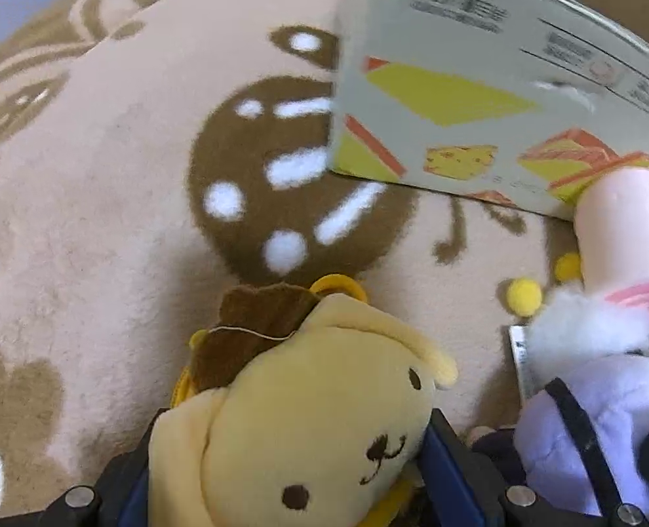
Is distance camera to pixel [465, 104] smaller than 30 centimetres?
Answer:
yep
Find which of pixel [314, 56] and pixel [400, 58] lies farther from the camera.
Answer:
pixel [314, 56]
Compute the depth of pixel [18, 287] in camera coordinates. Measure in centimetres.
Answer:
14 centimetres
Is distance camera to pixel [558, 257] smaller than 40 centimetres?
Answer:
yep
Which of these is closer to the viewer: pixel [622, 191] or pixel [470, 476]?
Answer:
pixel [470, 476]
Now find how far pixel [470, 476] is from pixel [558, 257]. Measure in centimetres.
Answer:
14 centimetres
